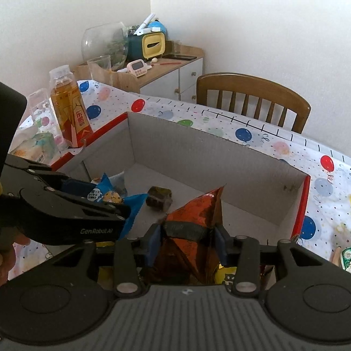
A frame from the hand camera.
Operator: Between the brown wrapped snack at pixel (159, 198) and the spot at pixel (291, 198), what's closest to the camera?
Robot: The spot at pixel (291, 198), I think.
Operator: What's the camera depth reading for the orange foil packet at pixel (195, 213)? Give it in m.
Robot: Depth: 0.130 metres.
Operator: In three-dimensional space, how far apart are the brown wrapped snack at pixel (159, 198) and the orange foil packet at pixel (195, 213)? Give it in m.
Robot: Around 0.148 metres.
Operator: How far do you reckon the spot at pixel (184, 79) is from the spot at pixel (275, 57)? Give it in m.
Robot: About 0.480 metres apart.
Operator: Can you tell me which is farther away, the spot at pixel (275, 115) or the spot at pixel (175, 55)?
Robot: The spot at pixel (175, 55) lies farther out.
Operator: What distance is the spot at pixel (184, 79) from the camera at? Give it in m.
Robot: 0.857 metres or so.
